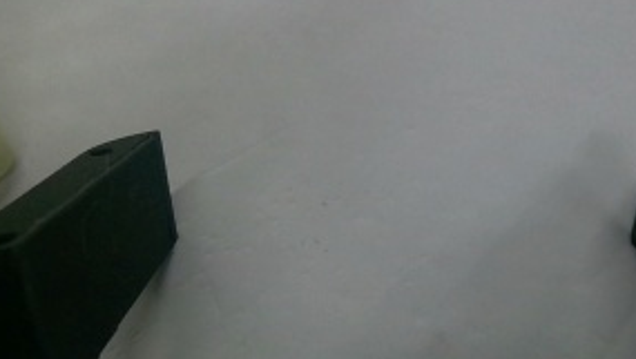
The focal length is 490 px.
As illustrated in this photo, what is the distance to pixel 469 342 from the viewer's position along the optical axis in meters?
0.09

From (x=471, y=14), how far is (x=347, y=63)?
0.04 meters

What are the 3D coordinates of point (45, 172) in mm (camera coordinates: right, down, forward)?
(-57, -2, 108)

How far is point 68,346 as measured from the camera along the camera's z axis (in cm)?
6.7

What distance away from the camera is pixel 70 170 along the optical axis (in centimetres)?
7.6

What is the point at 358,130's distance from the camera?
10.6 centimetres

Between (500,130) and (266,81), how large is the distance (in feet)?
0.18

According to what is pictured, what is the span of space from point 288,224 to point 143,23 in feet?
0.21

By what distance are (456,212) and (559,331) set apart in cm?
2.9

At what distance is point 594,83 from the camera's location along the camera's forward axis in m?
0.11

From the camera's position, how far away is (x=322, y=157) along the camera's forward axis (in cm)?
10.5

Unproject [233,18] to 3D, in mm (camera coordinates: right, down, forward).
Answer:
(-20, -39, 120)

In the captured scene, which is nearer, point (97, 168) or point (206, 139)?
point (97, 168)

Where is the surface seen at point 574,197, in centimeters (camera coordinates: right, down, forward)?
(5.4, 0.4, 9.7)

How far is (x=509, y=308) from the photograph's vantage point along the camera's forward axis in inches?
3.52

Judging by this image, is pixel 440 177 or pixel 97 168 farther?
pixel 440 177

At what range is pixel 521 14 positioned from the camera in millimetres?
116

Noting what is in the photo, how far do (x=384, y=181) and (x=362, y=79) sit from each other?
0.085 ft

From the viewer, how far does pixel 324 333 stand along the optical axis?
9.1cm
